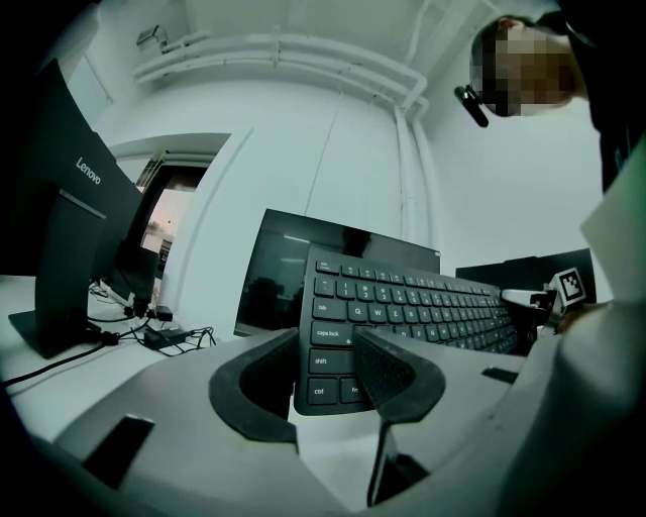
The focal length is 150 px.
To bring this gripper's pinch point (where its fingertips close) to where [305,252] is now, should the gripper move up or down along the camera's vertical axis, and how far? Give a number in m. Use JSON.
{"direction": "up", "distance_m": 0.065}

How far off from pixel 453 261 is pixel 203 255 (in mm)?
1377

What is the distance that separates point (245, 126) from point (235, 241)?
77.1cm

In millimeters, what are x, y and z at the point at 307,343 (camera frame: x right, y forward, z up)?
(-13, 94, -58)

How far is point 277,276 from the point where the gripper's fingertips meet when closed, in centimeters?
31.3

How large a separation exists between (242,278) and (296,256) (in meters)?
0.314

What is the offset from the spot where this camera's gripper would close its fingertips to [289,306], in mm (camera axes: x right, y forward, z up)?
(-104, 270, -76)

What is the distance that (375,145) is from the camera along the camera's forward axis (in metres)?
0.912

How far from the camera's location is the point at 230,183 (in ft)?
2.121

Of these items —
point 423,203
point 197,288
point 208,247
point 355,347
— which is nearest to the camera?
point 355,347

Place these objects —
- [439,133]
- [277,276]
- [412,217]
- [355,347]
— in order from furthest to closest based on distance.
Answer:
[439,133], [412,217], [277,276], [355,347]

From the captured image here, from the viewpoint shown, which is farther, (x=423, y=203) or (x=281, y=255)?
(x=423, y=203)

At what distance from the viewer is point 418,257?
1.535 feet

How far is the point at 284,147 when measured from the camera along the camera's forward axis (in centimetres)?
75.3

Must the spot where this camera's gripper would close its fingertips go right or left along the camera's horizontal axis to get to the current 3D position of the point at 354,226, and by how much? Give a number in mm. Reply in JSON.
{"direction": "right", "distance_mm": 131}

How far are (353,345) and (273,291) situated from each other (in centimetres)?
32.8

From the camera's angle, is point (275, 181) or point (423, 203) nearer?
point (275, 181)

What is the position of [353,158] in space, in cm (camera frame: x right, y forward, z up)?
(17.0, 83.6, 61.2)

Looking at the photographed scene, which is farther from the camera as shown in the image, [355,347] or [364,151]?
[364,151]

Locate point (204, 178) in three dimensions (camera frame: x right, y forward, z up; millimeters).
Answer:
(-613, 596, 398)

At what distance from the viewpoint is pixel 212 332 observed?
46.2 cm

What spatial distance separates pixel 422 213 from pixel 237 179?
3.471 ft

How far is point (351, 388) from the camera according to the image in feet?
0.266

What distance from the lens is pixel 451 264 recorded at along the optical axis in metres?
0.825

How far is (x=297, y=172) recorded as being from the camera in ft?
2.405

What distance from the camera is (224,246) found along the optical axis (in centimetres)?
58.1

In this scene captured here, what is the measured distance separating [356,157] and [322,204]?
17.43 inches
